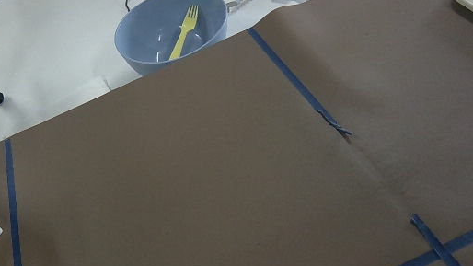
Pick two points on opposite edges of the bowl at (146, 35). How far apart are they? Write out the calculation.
Physical span ≈ 19.5 cm
Edge pixels: (117, 50), (223, 1)
Span in pixels = √((223 - 117)² + (50 - 1)²) = 117 px
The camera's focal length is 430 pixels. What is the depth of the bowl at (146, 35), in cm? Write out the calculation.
Depth = focal length · physical span / span in pixels = 430 · 19.5 / 117 = 71.7 cm
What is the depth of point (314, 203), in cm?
44.3
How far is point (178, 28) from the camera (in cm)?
78.0
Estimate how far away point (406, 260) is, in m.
0.386
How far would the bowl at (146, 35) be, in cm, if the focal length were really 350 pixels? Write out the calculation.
Depth = focal length · physical span / span in pixels = 350 · 19.5 / 117 = 58.3 cm
